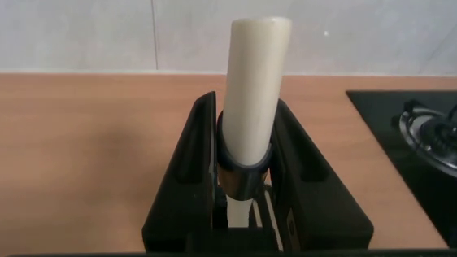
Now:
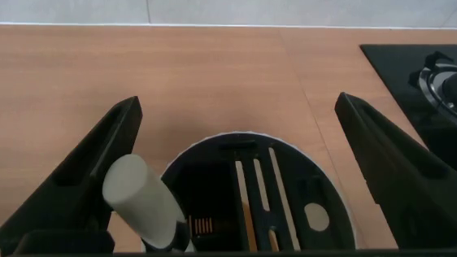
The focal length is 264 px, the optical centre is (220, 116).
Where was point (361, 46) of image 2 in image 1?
[347, 92]
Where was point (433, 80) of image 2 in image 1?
[412, 124]
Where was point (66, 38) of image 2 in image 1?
[81, 84]
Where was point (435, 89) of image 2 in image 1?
[413, 133]
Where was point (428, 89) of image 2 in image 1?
[408, 132]
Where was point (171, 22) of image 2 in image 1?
[175, 69]
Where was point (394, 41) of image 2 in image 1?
[377, 87]
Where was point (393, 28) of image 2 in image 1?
[376, 75]
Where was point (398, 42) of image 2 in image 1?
[380, 88]
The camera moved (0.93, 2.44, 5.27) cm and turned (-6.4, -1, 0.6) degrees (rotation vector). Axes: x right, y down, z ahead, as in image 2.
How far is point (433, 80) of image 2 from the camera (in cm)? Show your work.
Same point in image 1: (412, 124)
Lens distortion: too large to triangulate
Depth by eye: about 56.7 cm
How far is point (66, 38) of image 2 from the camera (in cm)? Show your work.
Same point in image 1: (81, 84)
Lens distortion: small
Corrected for the turn = (81, 84) rotated by (6.4, 1, -0.6) degrees = (84, 55)
Parallax in x = 84 - 66 = 18 px
Pixels from centre = 84 - 220 = -136 px
Depth = (focal length * move right - pixels from centre * move ahead) / parallax = (264 * 0.93 - (-136) * 5.27) / 18 = (245.52 - (-716.72)) / 18 = 962.24 / 18 = 53.5 cm
